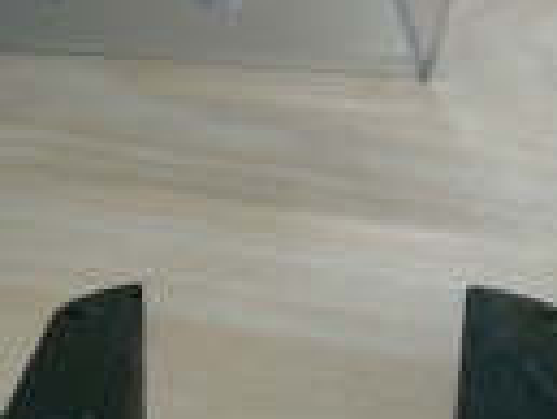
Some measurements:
Could you estimate how far point (429, 213) is from the camera in centimeters?
18.6 cm.
Tell me how far into the scene point (148, 282) sits, measured from the camera. In centimeters, please.
20.2 cm.
What is the distance between the camera and point (101, 118) in centimeters?
22.2 cm.
